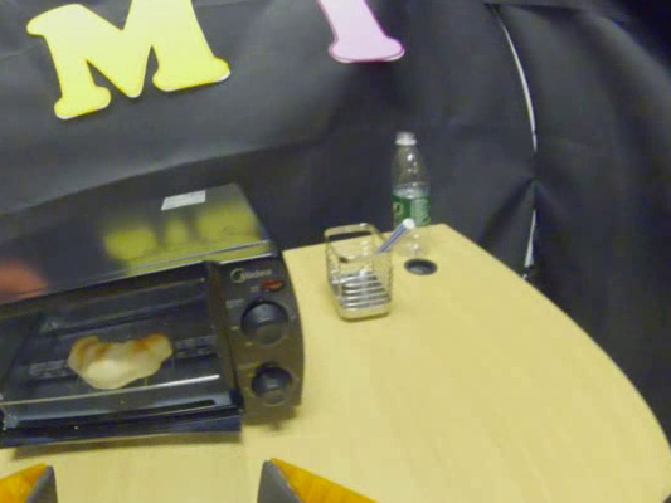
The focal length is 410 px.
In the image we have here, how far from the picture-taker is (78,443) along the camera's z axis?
0.962ft

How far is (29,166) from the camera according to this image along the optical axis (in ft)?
1.87

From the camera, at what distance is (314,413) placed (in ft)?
1.19

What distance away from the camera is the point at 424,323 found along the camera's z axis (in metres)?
0.50

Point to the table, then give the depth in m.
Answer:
(477,420), 0.350 m

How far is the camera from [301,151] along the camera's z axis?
0.76m

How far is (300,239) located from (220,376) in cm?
49.9

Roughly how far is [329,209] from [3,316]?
65.6 cm

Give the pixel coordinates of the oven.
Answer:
[111, 351]

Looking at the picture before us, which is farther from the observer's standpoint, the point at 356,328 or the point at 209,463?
the point at 356,328

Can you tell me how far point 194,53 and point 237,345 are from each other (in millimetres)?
629

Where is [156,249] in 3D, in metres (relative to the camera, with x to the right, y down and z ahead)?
(-0.144, -0.004, 0.303)

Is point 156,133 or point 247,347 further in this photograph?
point 156,133

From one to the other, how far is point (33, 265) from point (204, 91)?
51.6 cm

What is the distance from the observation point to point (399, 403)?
0.38 m

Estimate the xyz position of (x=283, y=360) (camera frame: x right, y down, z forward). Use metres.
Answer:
(-0.041, 0.103, 0.328)

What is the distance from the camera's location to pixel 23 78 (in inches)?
20.40

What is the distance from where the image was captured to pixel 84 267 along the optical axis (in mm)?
280

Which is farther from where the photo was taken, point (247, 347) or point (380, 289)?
point (380, 289)
